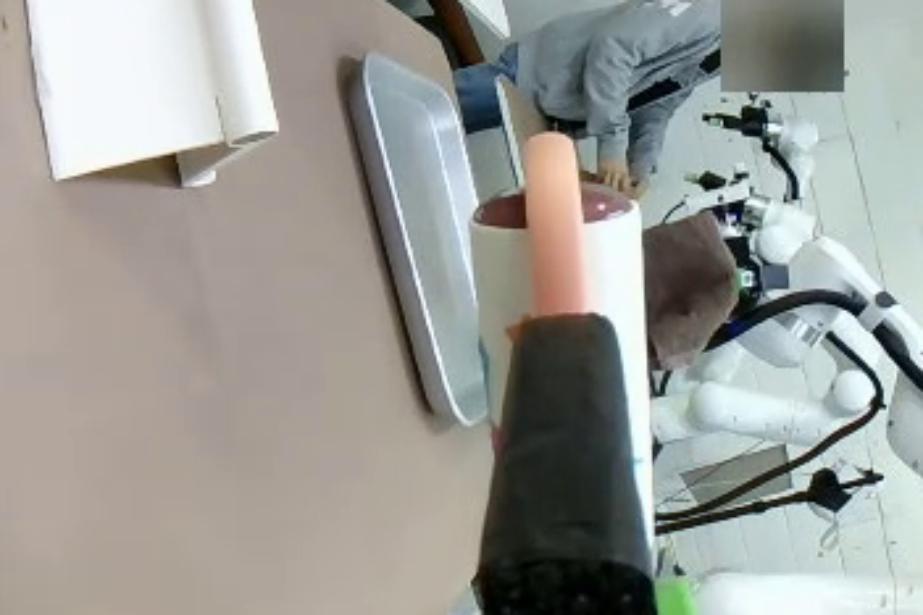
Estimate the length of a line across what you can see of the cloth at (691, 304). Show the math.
True size ≈ 13.6 cm
Edge pixels: (686, 220), (695, 356)
Size in the image = sqrt((695 - 686)^2 + (356 - 220)^2) = 136 px
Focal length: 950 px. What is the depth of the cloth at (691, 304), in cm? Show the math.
Distance = focal length * true size / size in the image = 950 * 13.6 / 136 = 95.0 cm
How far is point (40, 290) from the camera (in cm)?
36.7
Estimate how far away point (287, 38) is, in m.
0.698
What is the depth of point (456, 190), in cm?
109.2
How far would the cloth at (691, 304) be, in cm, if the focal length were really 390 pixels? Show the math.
Distance = focal length * true size / size in the image = 390 * 13.6 / 136 = 39.0 cm
